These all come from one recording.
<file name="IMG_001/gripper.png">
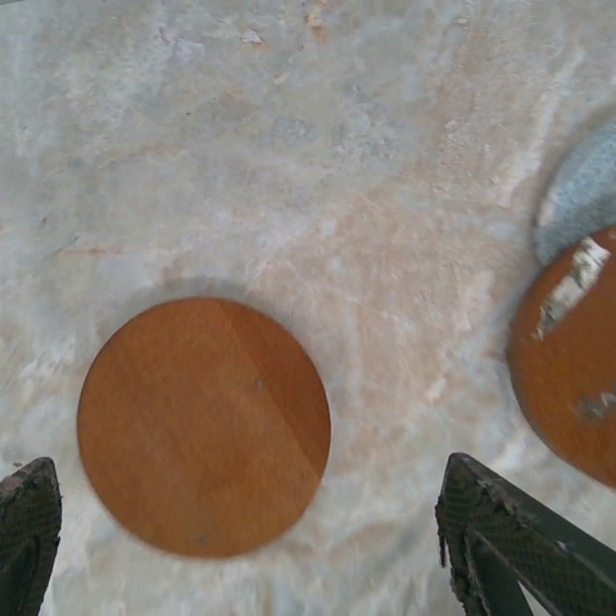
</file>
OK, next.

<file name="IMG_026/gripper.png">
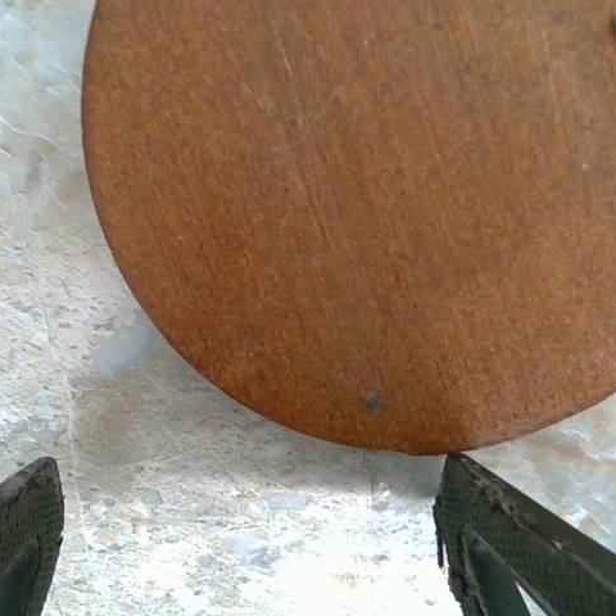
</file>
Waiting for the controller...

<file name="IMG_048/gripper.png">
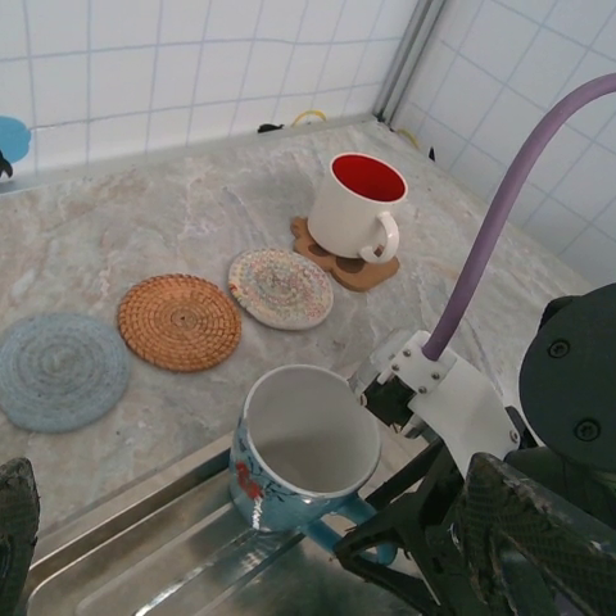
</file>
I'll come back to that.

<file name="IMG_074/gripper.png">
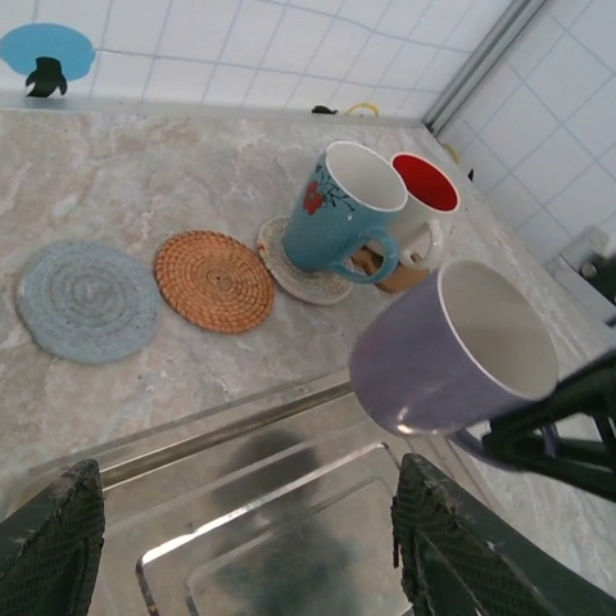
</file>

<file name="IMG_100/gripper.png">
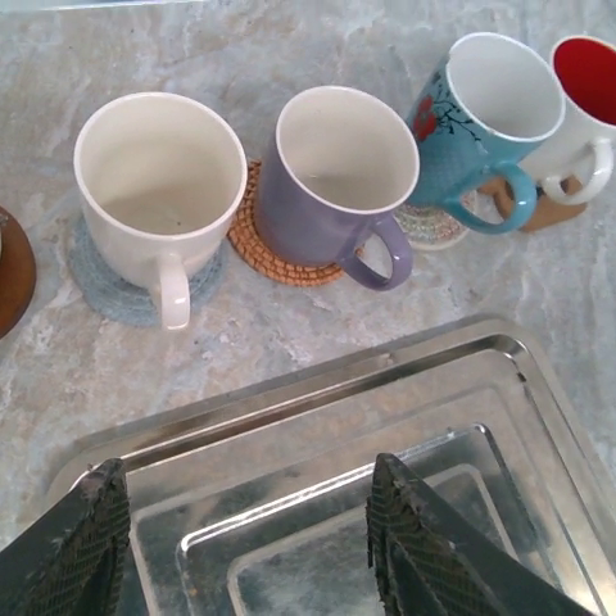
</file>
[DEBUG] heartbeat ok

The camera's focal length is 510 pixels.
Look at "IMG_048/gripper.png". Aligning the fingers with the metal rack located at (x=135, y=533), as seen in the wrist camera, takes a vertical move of 204 mm down.
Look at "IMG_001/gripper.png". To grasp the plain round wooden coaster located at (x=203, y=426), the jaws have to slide left.
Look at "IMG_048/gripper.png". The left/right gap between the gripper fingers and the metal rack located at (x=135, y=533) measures 71 mm left.
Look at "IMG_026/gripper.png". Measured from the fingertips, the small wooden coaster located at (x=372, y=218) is 54 mm away.
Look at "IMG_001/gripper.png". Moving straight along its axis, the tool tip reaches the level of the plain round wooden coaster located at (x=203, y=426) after 96 mm.
